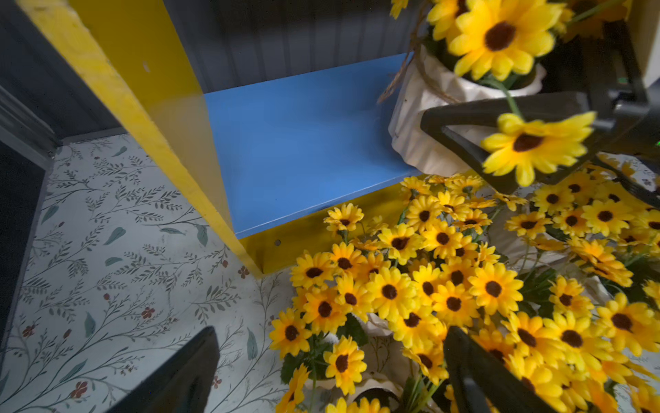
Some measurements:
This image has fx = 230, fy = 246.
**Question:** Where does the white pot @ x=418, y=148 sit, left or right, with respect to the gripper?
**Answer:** Pretty sure it's right.

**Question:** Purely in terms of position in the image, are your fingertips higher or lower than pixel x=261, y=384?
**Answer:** The fingertips are higher in the image.

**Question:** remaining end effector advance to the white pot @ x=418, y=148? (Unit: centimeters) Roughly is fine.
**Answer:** The white pot @ x=418, y=148: 15 centimeters.

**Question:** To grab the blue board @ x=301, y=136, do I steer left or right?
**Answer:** Pretty sure it's left.

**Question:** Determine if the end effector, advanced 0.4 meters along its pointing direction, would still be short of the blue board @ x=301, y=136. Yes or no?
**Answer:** no

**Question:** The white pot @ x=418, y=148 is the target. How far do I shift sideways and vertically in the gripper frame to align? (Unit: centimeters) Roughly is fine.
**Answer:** The in-plane displacement from the gripper axis to the white pot @ x=418, y=148 amounts to 8 centimeters to the right and 4 centimeters up.

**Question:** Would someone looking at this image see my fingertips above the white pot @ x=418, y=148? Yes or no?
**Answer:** No.

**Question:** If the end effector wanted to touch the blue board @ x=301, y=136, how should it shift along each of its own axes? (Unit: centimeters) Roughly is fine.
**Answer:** The gripper should go 3 centimeters to the left, 3 centimeters up and 22 centimeters forward.

